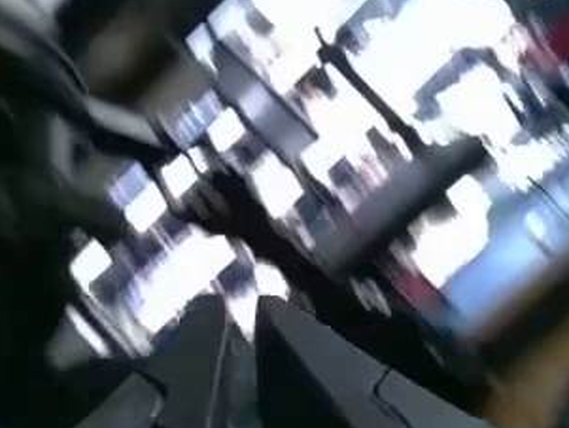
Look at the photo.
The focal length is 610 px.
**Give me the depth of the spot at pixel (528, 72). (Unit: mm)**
Roughly 2896mm.

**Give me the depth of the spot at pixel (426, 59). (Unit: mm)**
Roughly 2959mm.

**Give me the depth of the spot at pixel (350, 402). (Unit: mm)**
Roughly 69mm.

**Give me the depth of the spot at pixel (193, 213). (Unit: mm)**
Roughly 651mm.

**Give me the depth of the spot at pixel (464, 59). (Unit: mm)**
Roughly 2923mm.

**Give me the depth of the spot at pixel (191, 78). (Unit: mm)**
Roughly 2877mm.

